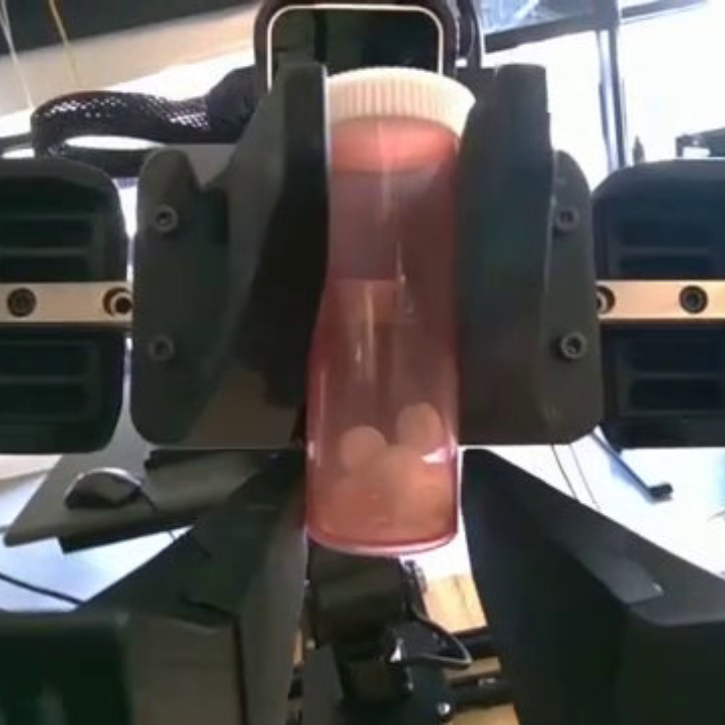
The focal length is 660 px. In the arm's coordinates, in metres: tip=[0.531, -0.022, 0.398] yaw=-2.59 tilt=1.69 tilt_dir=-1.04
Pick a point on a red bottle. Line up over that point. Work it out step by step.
Red bottle: pixel (379, 321)
Going straight down, the gripper lands at: (397, 473)
Offset right in the picture ≈ 0.001 m
Offset up in the picture ≈ -0.002 m
Picture right, in the arm's axes = (cos(yaw), sin(yaw)) = (cos(-2.59), sin(-2.59)) = (-0.852, -0.524)
Picture up, in the arm's axes = (-sin(yaw), cos(yaw)) = (0.524, -0.852)
Move = offset right · picture right + offset up · picture up = 0.001 · (-0.852, -0.524) + (-0.002) · (0.524, -0.852) = (-0.002, 0.001) m
Goal = tip + move = (0.531, -0.022) + (-0.002, 0.001) = (0.529, -0.021) m
Distance to move = √((-0.002)² + 0.001²) = 0.002 m
Lined up already (within 0.02 m)? 0.002 < 0.02, so yes
